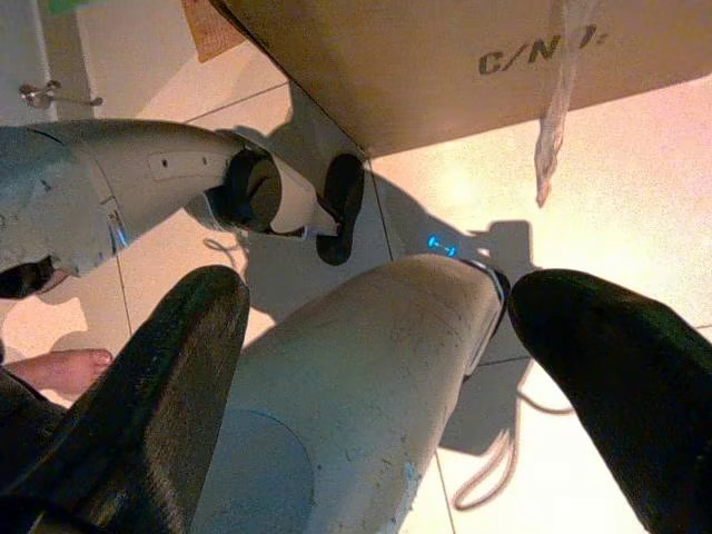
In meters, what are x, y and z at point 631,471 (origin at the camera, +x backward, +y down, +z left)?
(-0.074, 0.034, -0.047)

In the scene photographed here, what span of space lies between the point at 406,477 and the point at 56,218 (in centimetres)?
23.4

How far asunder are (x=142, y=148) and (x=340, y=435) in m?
0.267

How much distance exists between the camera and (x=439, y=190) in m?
0.701

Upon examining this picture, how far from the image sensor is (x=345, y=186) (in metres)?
0.705

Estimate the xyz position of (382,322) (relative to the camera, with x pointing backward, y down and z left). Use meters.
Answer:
(-0.164, 0.021, -0.011)

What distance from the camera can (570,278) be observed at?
0.289 feet

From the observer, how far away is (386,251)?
725 mm

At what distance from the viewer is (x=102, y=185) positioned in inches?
10.72

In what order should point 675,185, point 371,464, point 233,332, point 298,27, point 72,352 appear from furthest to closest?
point 72,352 → point 675,185 → point 298,27 → point 371,464 → point 233,332

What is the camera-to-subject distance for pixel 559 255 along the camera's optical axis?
0.654 m

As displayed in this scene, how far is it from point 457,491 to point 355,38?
651 millimetres

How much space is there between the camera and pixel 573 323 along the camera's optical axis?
84 millimetres

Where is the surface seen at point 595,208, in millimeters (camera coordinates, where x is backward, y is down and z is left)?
(-640, -81, -355)

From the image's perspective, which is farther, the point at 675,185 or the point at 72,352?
the point at 72,352

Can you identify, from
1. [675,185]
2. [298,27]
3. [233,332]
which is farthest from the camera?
[675,185]

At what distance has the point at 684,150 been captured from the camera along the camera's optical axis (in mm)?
610

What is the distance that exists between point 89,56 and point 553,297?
1095 mm

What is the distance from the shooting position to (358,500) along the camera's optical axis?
0.112m

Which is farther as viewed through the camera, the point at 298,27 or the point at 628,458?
the point at 298,27

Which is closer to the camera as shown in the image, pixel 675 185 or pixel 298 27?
pixel 298 27

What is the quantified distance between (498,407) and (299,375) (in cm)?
61.7

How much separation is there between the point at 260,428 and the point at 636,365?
88mm
